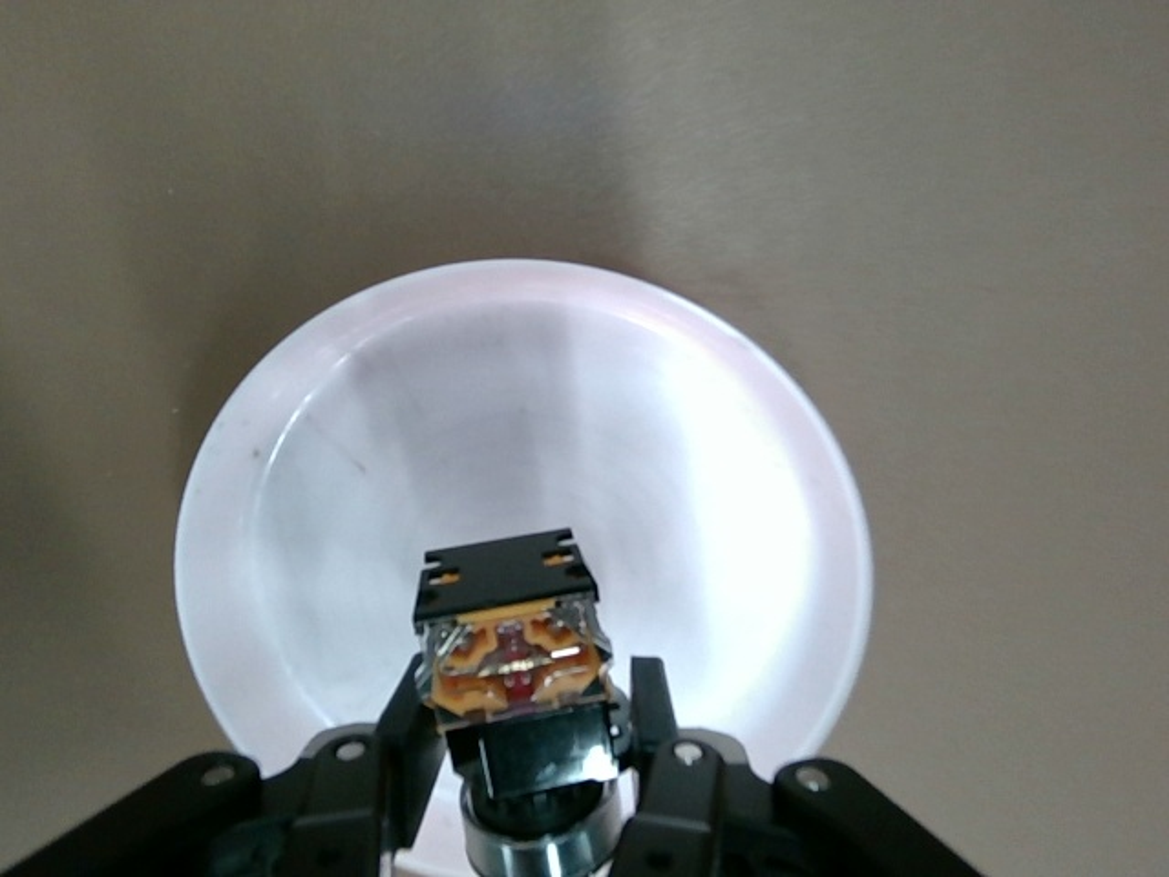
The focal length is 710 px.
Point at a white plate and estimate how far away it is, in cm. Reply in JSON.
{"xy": [477, 401], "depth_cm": 18.7}
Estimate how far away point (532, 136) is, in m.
0.174
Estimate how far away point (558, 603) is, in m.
0.124
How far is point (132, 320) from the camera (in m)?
0.184
